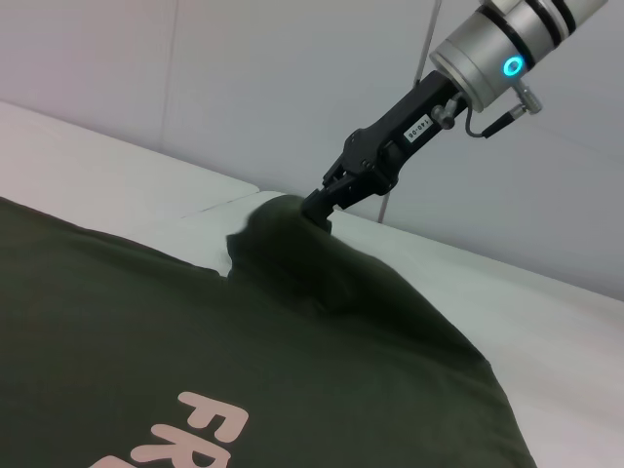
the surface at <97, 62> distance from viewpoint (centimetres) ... 97
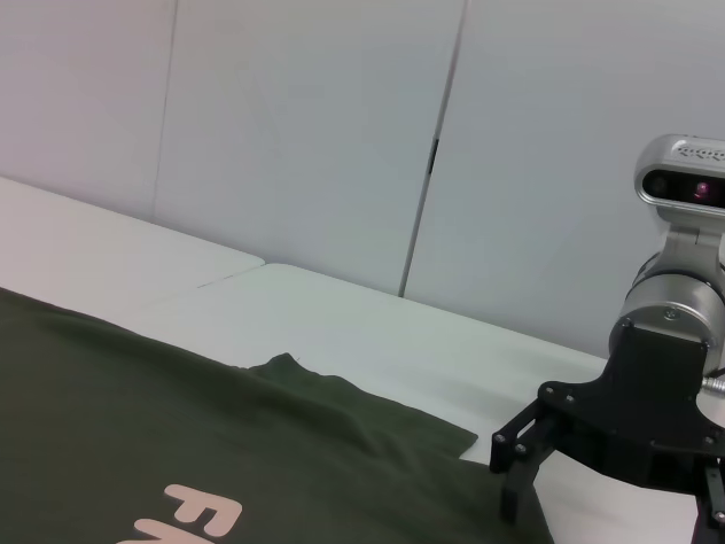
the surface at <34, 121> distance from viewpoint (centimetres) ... 103
